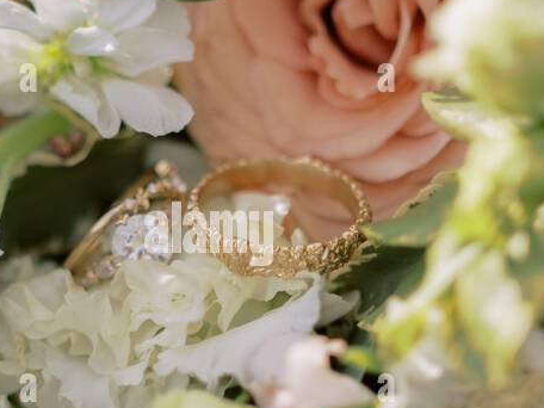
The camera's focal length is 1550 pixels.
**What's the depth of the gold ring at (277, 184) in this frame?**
About 0.190 m.

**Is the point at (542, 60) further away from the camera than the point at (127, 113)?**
No.

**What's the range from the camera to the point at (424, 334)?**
About 0.136 m.

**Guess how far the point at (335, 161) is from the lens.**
About 0.183 m.

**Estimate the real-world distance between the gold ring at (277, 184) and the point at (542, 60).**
About 0.066 m.

